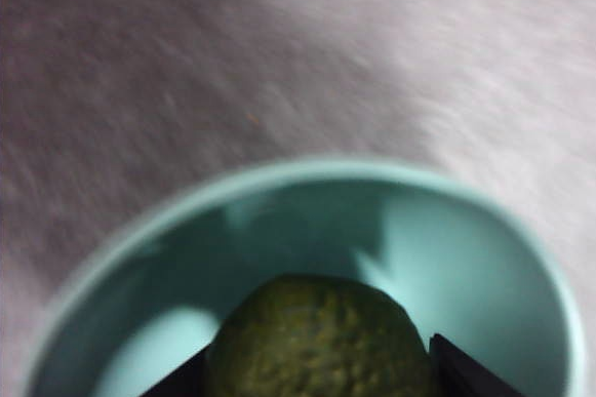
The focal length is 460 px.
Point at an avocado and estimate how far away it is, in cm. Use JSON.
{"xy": [322, 390], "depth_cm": 8.4}
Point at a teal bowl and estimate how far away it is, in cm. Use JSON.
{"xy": [384, 224], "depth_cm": 15.1}
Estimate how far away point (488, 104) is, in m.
0.151
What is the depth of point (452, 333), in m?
0.165
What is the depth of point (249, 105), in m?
0.134
